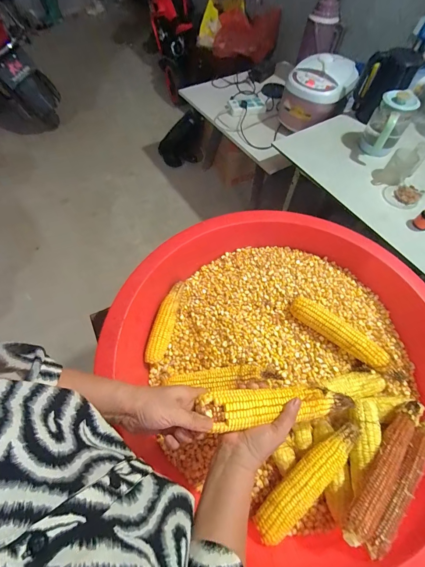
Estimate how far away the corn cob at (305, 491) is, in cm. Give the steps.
Edge pixels: (354, 426), (260, 536)
Actual size ≈ 24.1 cm
Size in pixels = √((354 - 260)² + (536 - 426)²) = 145 px
Focal length ≈ 270 px
Depth = focal length · actual size / size in pixels = 270 · 24.1 / 145 = 44.9 cm
